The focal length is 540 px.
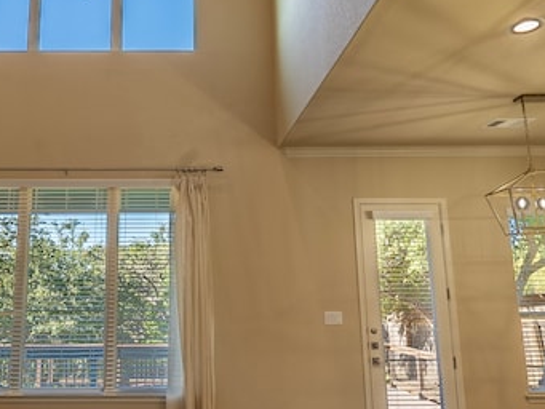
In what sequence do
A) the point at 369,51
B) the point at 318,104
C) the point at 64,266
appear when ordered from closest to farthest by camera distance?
the point at 369,51, the point at 318,104, the point at 64,266

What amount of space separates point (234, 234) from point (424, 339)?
6.16ft

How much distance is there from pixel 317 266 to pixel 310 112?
1.50 metres

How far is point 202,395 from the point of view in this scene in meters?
4.41

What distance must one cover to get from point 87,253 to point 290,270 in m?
1.83

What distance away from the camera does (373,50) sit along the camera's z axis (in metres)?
3.07

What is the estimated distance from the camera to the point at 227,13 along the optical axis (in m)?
5.25

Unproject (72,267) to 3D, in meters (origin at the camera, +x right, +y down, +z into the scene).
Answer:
(-1.79, 0.57, 4.63)

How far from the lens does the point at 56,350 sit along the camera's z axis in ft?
14.7

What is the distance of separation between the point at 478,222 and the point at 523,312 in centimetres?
85

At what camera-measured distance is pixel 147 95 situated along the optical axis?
4.94 m

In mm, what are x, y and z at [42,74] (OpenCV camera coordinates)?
(-2182, -1242, 4810)

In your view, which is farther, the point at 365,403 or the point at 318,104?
the point at 365,403

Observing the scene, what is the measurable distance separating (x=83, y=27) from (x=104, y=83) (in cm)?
68

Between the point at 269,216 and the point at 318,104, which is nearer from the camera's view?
the point at 318,104

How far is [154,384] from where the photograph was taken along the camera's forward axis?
4576mm

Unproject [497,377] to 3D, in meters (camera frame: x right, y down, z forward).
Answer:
(1.88, 1.47, 5.03)

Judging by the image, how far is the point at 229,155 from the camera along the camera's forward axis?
4.95 metres

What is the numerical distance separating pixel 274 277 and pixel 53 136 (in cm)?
238

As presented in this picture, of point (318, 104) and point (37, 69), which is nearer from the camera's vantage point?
point (318, 104)

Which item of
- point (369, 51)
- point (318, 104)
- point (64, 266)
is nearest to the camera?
point (369, 51)

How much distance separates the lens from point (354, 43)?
2965 millimetres

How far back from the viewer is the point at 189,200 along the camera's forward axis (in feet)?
15.4
